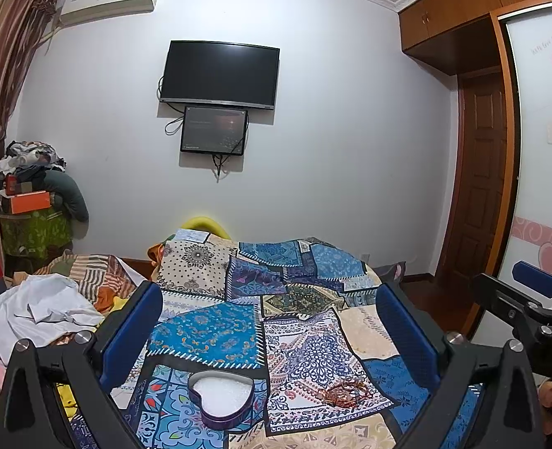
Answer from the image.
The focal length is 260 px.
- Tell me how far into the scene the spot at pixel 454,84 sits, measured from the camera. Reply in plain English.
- Close to 5.7 ft.
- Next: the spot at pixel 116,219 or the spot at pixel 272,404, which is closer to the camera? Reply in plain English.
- The spot at pixel 272,404 is nearer.
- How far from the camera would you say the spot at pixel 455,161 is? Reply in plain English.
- Its depth is about 6.2 ft.
